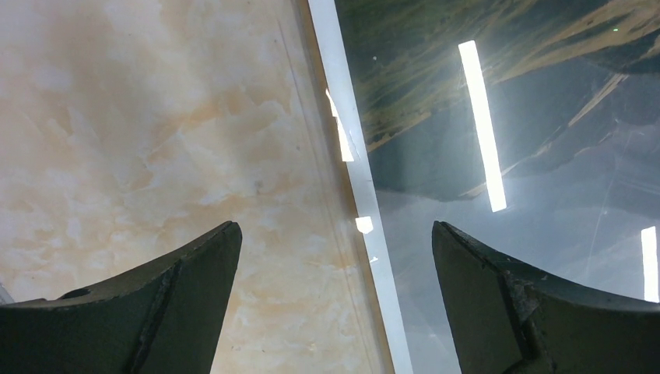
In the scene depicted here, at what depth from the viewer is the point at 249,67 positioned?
16.7cm

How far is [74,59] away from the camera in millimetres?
160

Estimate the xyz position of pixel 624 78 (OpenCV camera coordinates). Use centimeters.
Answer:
(15.6, -5.9, 17.9)

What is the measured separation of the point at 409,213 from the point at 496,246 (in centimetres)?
6.0

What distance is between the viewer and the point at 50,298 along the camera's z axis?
0.196m

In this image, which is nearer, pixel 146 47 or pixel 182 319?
pixel 182 319

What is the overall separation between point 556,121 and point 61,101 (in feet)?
0.849

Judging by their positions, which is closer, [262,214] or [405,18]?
[405,18]

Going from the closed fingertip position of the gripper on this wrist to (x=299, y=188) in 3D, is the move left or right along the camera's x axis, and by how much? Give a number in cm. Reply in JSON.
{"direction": "left", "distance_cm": 2.0}

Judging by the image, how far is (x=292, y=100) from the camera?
0.173 m

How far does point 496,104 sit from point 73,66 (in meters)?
0.214

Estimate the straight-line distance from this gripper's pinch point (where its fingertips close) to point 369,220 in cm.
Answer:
4.9

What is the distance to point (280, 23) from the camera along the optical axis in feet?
0.530

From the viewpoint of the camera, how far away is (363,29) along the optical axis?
163 millimetres

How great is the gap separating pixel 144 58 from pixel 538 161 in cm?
21.6

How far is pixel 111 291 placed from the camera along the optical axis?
7.4cm

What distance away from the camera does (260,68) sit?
6.57 inches

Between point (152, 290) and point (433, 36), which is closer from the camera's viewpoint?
point (152, 290)

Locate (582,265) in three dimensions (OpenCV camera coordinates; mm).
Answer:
(158, 50, 213)

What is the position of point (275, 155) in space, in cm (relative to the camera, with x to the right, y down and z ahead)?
(-3.2, -1.7, 18.0)

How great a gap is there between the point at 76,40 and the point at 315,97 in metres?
0.116

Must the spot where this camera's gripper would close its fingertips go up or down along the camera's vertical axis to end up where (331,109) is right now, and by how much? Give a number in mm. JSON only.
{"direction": "up", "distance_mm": 60}

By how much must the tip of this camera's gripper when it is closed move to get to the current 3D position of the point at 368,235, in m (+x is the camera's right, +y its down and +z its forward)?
(0.019, 0.009, 0.048)

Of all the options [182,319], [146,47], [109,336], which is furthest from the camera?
[146,47]

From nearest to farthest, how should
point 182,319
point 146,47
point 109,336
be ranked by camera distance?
point 109,336, point 182,319, point 146,47

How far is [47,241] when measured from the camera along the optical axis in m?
0.186

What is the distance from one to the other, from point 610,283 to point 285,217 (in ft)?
0.708
